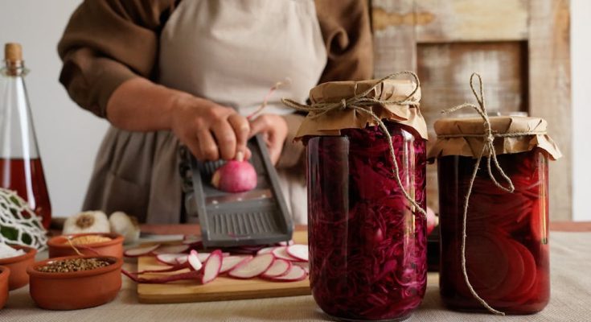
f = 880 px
Input: 200 mm of clearance, enough for the pickled beet in jar seen at column 494, row 212?
Output: yep
Input: Which one is more distant from the lens: the terracotta bowl seen at column 75, row 285 or the mandoline slicer?
Output: the mandoline slicer
Input: In this image, is the shredded red cabbage seen at column 367, row 224 narrower than 200 mm?
Output: yep
Input: depth of the pickled beet in jar seen at column 494, row 212
A rough figure will do.
Output: about 823 mm
